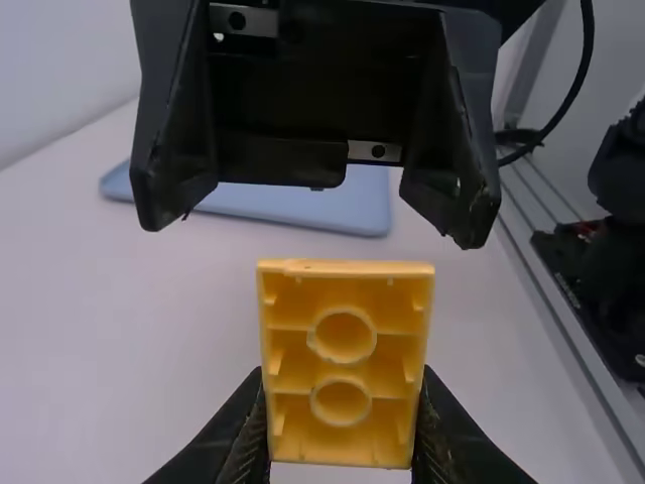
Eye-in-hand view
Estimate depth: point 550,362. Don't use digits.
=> Thirty-six centimetres.
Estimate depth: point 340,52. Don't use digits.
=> Fourteen centimetres.
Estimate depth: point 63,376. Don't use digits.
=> Twenty-nine centimetres.
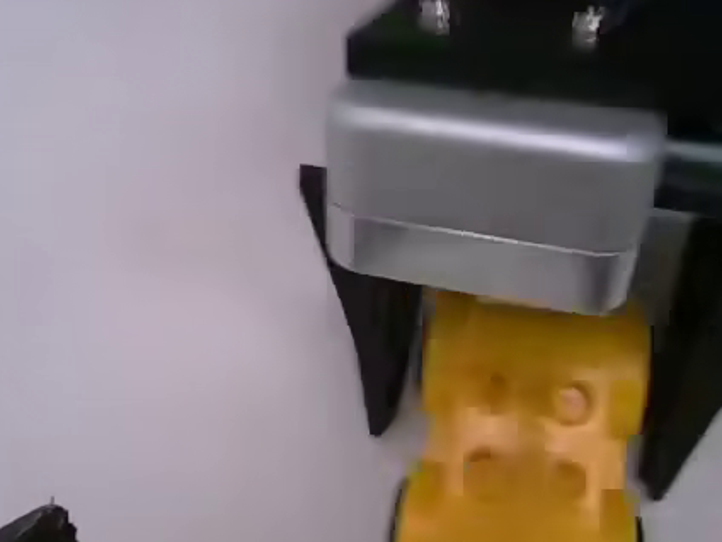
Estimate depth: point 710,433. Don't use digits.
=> Eighteen centimetres.
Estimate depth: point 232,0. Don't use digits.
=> Twenty-six centimetres.
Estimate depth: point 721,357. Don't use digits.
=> Fourteen centimetres.
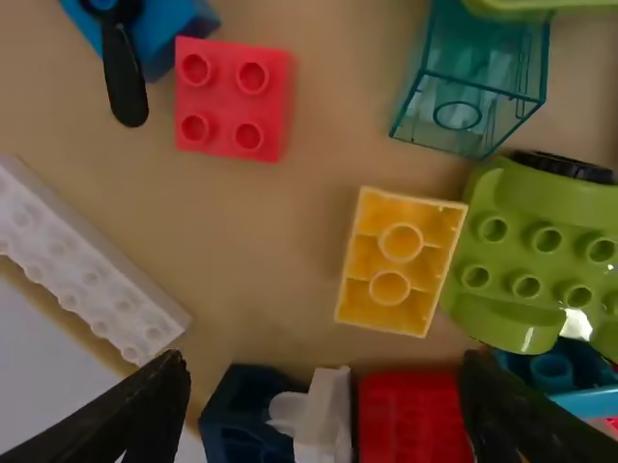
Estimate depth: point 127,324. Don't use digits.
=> Sixteen centimetres.
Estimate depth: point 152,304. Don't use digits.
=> Fifteen centimetres.
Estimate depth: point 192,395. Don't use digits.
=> Nine centimetres.
